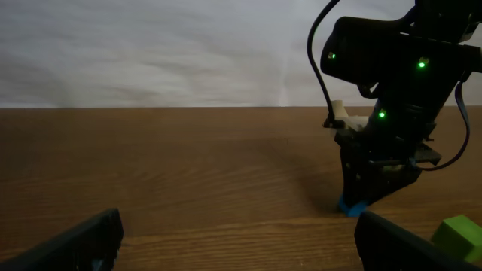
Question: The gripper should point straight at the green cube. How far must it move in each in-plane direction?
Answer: 7.5 inches right, then 4.0 inches down

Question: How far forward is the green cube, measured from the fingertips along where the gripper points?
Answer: roughly 3.7 inches

